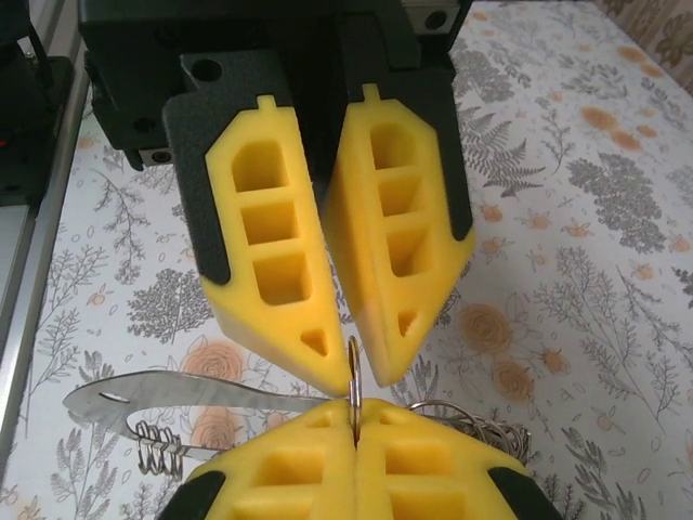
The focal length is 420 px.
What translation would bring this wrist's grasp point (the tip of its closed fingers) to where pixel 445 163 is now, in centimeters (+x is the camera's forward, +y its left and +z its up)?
(0.4, -2.1, 5.8)

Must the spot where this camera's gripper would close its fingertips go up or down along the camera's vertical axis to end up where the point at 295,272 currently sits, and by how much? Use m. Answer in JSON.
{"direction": "up", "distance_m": 0.033}

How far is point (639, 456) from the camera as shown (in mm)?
272

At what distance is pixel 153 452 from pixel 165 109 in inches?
8.94

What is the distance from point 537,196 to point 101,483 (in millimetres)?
403

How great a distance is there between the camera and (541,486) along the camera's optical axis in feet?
0.840

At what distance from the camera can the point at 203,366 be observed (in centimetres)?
27.9

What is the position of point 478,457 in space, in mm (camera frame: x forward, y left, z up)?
(66, -20, -31)

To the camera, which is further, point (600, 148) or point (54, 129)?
point (600, 148)

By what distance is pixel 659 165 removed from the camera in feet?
1.455

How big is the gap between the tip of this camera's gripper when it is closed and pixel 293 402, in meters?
0.184

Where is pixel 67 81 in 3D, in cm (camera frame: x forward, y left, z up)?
(42.0, 28.4, 17.9)

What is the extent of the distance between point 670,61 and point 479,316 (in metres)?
0.542

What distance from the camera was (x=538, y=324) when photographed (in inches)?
12.62

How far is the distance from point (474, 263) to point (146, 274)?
0.256 m

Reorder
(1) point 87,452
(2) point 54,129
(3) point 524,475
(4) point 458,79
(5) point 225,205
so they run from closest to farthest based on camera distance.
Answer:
(3) point 524,475
(5) point 225,205
(1) point 87,452
(2) point 54,129
(4) point 458,79

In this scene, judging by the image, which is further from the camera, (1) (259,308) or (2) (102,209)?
(2) (102,209)

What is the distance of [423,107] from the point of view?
0.097 meters

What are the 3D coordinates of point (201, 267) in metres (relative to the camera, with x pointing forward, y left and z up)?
(0.082, 0.029, -0.001)

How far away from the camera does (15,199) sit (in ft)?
1.094

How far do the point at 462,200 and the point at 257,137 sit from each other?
0.048 meters

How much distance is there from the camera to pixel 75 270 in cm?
31.0

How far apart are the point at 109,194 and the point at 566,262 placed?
390mm

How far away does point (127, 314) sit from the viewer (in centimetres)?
29.4

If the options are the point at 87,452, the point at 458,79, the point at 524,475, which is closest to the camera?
the point at 524,475

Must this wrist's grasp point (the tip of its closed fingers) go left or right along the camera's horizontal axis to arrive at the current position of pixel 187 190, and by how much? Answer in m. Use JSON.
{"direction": "left", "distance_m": 0.033}

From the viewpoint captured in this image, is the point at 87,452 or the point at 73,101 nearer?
the point at 87,452
